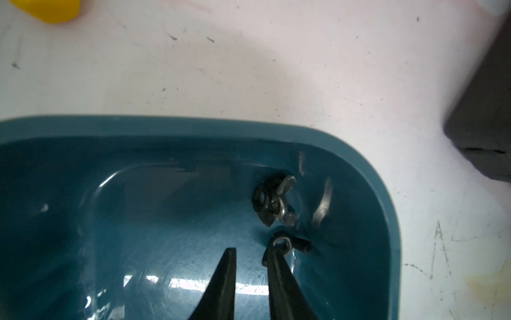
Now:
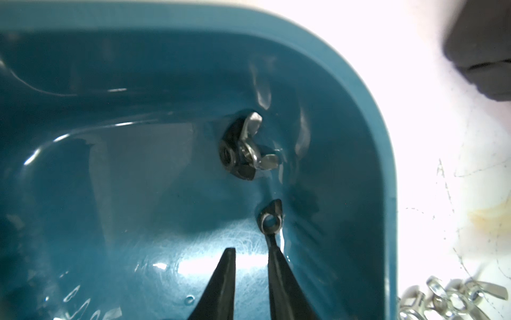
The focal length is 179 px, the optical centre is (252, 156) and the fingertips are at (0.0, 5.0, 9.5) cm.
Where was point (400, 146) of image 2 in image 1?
[402, 206]
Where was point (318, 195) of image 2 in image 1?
[333, 247]
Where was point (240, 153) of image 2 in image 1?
[271, 202]
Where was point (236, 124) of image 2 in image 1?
[276, 178]
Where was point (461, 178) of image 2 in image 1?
[458, 243]
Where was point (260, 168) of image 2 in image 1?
[281, 222]
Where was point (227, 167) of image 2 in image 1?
[256, 208]
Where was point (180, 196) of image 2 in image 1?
[210, 227]
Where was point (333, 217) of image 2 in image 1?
[345, 269]
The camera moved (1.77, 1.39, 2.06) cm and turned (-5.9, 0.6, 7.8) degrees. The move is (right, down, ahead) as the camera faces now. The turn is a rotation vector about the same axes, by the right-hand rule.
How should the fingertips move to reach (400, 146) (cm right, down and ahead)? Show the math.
In image 1: (402, 206)
Lens distortion: small, but non-square pixels can throw off triangulation
Estimated depth: about 13.8 cm
Right of the camera = (x - centre x) * depth / focal length = (400 - 252) * 13.8 / 179 = 11.4 cm
Down from the camera = (y - centre y) * depth / focal length = (146 - 156) * 13.8 / 179 = -0.8 cm
Offset = (right, down, depth) - fingertips = (11.4, -0.8, 13.8) - (0.0, 5.0, 9.5) = (11.4, -5.8, 4.3) cm
Would the fingertips close on that exact spot? no
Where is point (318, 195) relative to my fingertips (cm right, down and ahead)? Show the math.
In image 1: (333, 247)
Lens distortion: small, but non-square pixels can throw off triangulation
Estimated depth: about 8.7 cm
Right of the camera = (x - centre x) * depth / focal length = (318 - 252) * 8.7 / 179 = 3.2 cm
Down from the camera = (y - centre y) * depth / focal length = (195 - 156) * 8.7 / 179 = 1.9 cm
Offset = (right, down, depth) - fingertips = (3.2, 1.9, 8.7) - (0.0, 5.0, 9.5) = (3.2, -3.1, -0.8) cm
Would the fingertips close on that exact spot? no
